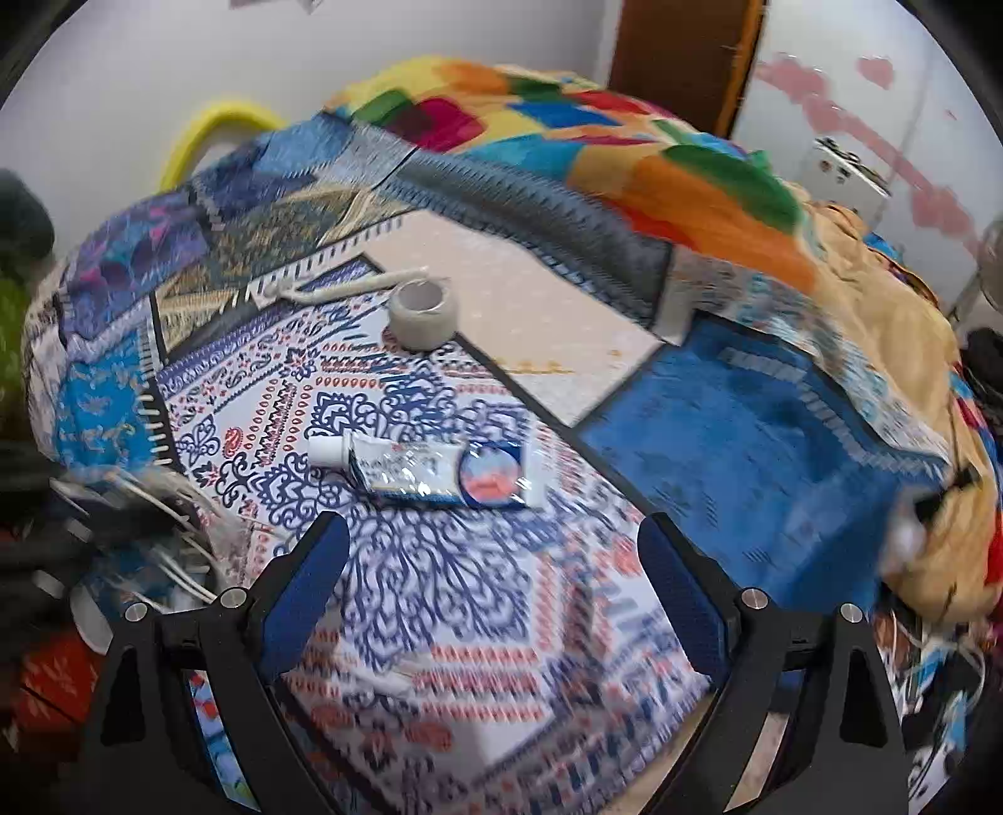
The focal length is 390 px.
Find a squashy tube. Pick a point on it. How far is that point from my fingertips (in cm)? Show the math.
Where the fingertips would meet: at (492, 522), depth ≈ 12.9 cm
Squashy tube: at (432, 471), depth ≈ 15.5 cm
Forward = object depth - fingertip depth = 15.5 - 12.9 = 2.6 cm
Right of the fingertips ≈ -2.4 cm
Down from the fingertips ≈ -1.4 cm
Total distance = sqrt(forward^2 + right^2 + down^2) = sqrt(2.6^2 + (-2.4)^2 + (-1.4)^2) = 3.8 cm
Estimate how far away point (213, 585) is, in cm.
12.9
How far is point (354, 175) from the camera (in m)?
0.471
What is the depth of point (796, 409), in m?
0.210
